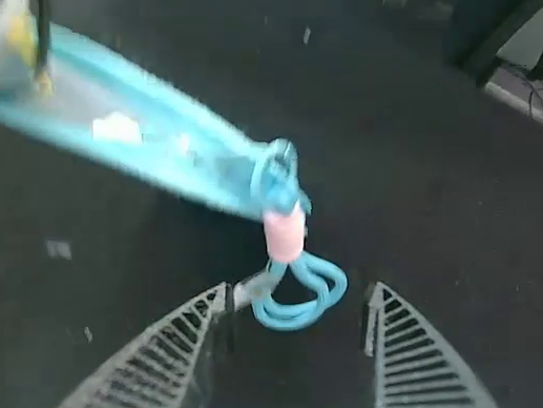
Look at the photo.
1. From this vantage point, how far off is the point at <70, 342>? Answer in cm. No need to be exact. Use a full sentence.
The range from the camera to the point at <70, 342> is 29 cm.
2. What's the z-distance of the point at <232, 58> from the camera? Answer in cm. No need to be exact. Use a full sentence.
The point at <232, 58> is at a depth of 41 cm.
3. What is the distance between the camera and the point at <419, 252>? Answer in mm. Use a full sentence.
The z-distance from the camera to the point at <419, 252> is 340 mm.
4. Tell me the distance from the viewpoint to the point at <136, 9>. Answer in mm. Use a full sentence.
In this image, the depth of the point at <136, 9> is roughly 423 mm.
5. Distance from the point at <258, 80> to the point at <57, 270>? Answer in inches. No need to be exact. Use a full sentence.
The real-world distance between the point at <57, 270> and the point at <258, 80> is approximately 8 in.
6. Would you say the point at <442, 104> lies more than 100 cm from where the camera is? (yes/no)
no
